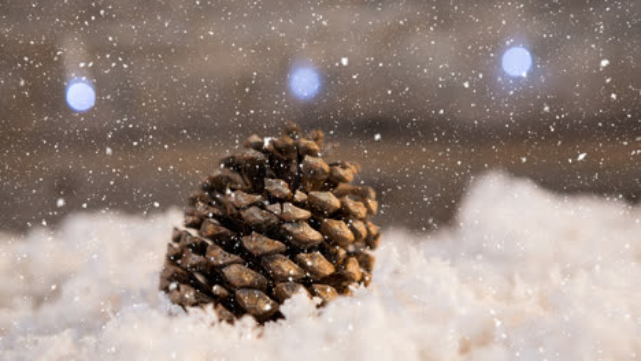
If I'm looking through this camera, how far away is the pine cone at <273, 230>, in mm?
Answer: About 263 mm.
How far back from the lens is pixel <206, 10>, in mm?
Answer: About 337 mm.
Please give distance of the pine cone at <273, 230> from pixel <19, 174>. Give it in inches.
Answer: About 5.5 in.
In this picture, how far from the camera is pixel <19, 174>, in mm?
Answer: About 350 mm.
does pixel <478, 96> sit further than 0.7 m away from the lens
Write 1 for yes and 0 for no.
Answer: 0
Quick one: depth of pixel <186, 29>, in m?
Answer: About 0.339 m.
